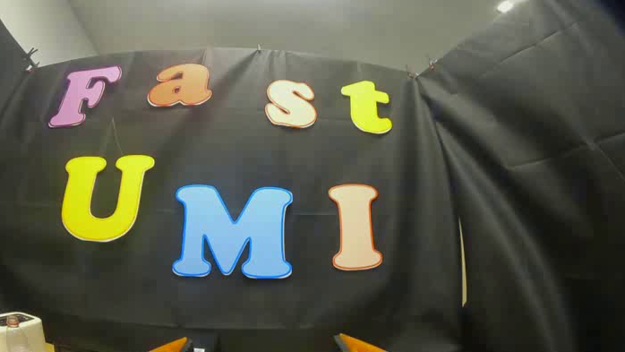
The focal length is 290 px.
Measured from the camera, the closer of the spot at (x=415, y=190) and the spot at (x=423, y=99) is the spot at (x=415, y=190).
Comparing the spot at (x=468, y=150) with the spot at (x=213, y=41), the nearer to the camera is the spot at (x=468, y=150).
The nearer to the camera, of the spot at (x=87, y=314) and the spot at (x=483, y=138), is the spot at (x=87, y=314).
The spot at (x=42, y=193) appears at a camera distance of 26.5 inches.
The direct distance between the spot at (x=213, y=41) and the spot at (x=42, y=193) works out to 85.8 inches.
